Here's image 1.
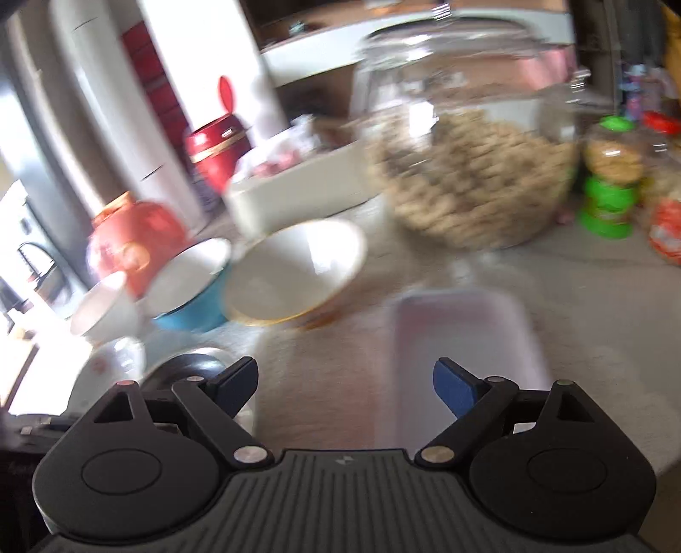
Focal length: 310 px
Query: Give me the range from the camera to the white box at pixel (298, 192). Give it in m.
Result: Roughly 0.458 meters
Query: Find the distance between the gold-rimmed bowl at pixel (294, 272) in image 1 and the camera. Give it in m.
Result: Roughly 0.393 meters
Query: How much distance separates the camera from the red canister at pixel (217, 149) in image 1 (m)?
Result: Roughly 1.111 meters
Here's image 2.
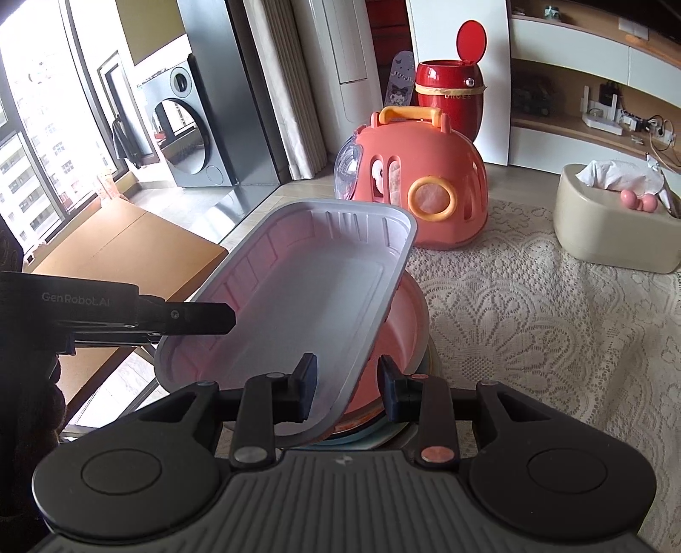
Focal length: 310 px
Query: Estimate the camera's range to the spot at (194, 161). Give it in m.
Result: Roughly 1.655 meters
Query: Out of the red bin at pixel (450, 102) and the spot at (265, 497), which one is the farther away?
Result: The red bin at pixel (450, 102)
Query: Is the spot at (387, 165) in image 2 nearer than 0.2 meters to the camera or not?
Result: No
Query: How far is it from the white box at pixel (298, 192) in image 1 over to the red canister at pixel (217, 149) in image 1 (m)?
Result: Roughly 0.884 meters
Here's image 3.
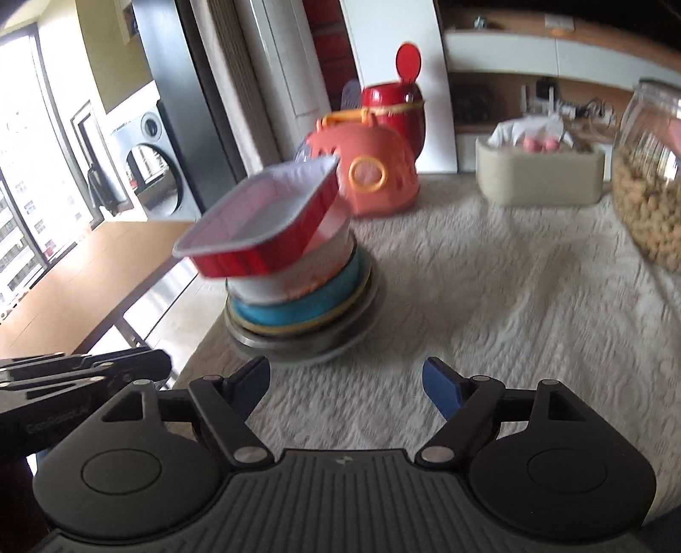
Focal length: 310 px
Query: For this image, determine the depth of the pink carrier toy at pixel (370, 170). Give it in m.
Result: Roughly 0.468 meters
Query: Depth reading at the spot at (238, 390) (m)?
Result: Roughly 0.096 meters
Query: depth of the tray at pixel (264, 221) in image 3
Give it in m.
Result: Roughly 0.325 meters
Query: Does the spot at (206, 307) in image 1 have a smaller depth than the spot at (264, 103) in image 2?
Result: Yes
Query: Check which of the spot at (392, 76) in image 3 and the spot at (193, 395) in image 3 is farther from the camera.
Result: The spot at (392, 76) in image 3
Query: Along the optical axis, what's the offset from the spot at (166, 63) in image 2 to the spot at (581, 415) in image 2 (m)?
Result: Roughly -0.977 meters
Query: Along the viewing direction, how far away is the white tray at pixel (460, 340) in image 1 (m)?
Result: Roughly 0.272 meters
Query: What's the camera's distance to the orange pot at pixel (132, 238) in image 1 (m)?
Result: Roughly 0.438 meters
